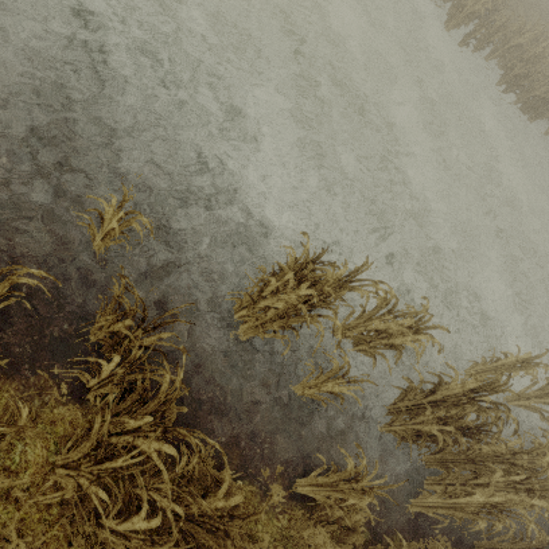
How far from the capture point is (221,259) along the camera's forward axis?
650 centimetres

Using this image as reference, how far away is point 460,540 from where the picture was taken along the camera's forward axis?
743 centimetres

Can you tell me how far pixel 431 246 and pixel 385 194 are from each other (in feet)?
5.23

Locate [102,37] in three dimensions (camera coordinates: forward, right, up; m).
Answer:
(6.59, -2.86, 3.96)

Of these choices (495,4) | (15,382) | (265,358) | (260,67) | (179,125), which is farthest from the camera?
(495,4)

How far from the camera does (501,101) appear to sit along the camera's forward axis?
1689 cm

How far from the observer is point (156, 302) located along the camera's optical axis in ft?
18.2

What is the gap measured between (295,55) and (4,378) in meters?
9.14

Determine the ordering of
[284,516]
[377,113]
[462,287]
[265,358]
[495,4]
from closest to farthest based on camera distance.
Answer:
[284,516] → [265,358] → [462,287] → [377,113] → [495,4]

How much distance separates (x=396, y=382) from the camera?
7909mm

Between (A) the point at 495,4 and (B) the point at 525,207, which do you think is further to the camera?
(A) the point at 495,4

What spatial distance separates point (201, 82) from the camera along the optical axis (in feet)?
25.2

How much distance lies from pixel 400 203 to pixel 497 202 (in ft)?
15.4

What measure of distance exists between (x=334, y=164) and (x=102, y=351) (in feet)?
20.9

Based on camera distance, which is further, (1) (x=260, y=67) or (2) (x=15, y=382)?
(1) (x=260, y=67)

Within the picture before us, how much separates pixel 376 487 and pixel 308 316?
6.43ft

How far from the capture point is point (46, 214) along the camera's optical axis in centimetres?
501

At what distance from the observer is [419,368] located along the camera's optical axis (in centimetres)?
845

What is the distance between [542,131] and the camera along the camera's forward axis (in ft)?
59.8

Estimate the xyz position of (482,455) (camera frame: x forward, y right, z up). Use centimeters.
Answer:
(671, 284, -250)

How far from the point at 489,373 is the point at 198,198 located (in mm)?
6225

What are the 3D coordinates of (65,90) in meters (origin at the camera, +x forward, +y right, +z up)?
(5.79, -3.07, 2.70)

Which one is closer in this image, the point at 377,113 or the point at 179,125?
the point at 179,125
